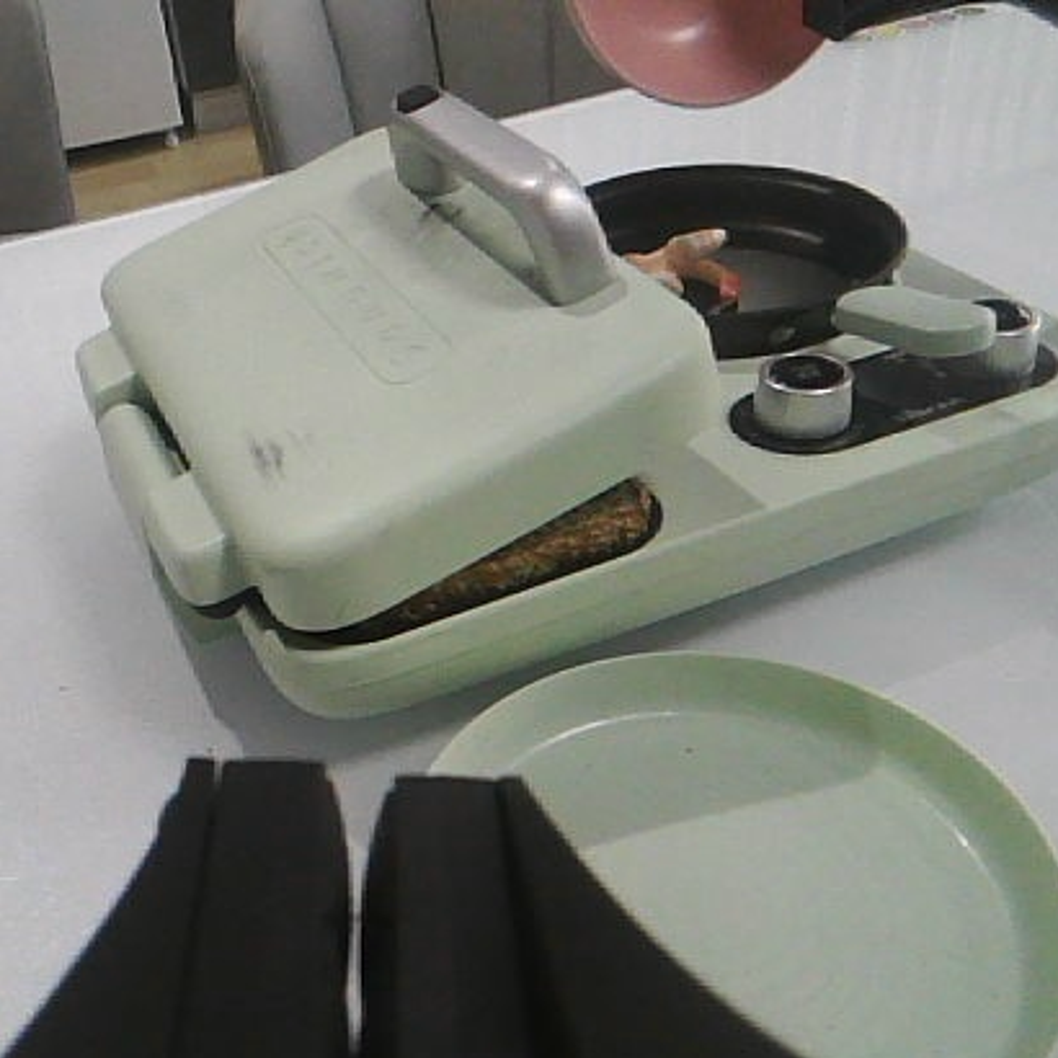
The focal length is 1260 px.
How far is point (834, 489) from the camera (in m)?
0.438
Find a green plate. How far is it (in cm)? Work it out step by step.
Location: (824, 858)
Edge pixels: (582, 667), (1057, 1040)
Apparent size = √((1057 − 582)² + (1040 − 667)²) = 604 px
True size ≈ 17.0 cm
Depth = focal length × true size ÷ apparent size = 1260 × 17.0 ÷ 604 = 35.5 cm
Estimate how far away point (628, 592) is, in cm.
42.7
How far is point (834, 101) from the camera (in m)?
0.907
